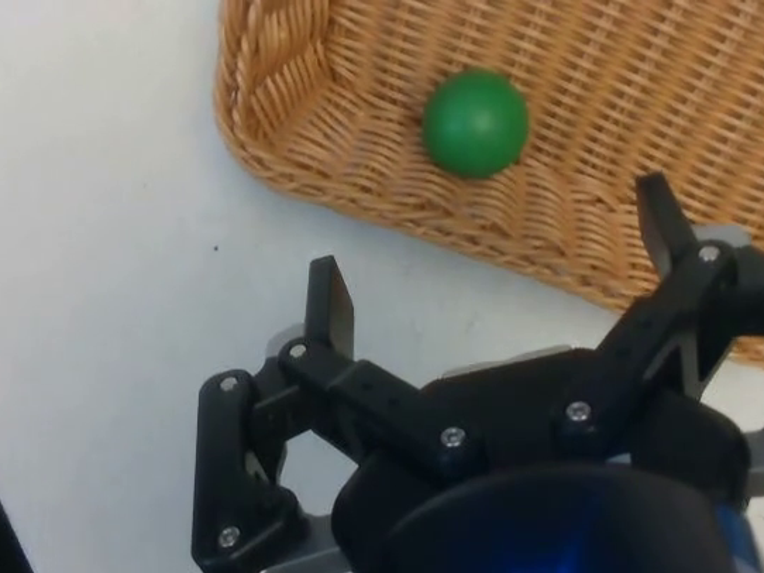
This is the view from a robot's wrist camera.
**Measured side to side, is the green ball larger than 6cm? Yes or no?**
No.

